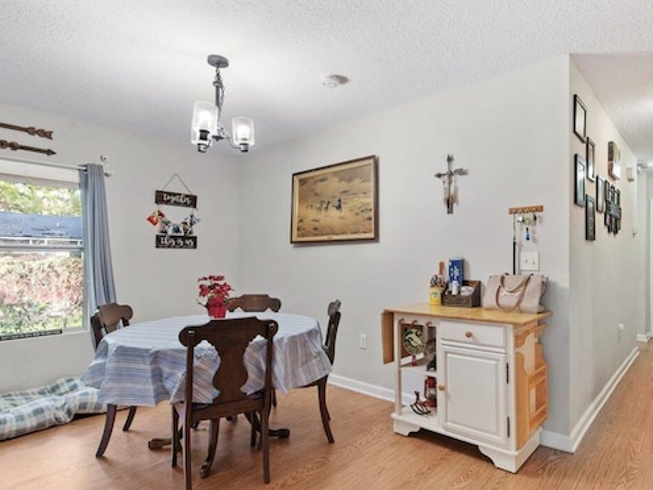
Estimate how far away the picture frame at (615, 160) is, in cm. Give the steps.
Edges: (613, 141), (614, 180)
Physical span ≈ 35.7 cm
Span in the image = √((614 − 613)² + (180 − 141)²) = 39 px
Focal length ≈ 420 px
Distance = focal length × physical span ÷ span in the image = 420 × 35.7 ÷ 39 = 384.5 cm
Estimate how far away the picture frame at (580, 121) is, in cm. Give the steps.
Edges: (579, 97), (579, 140)
Physical span ≈ 27.9 cm
Span in the image = 140 − 97 = 43 px
Distance = focal length × physical span ÷ span in the image = 420 × 27.9 ÷ 43 = 272.5 cm
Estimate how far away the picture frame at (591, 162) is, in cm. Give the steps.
Edges: (589, 138), (591, 182)
Physical span ≈ 32.4 cm
Span in the image = √((591 − 589)² + (182 − 138)²) = 44 px
Distance = focal length × physical span ÷ span in the image = 420 × 32.4 ÷ 44 = 309.3 cm
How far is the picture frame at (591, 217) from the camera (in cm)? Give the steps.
Edges: (590, 195), (590, 241)
Physical span ≈ 33.3 cm
Span in the image = 241 − 195 = 46 px
Distance = focal length × physical span ÷ span in the image = 420 × 33.3 ÷ 46 = 304.0 cm
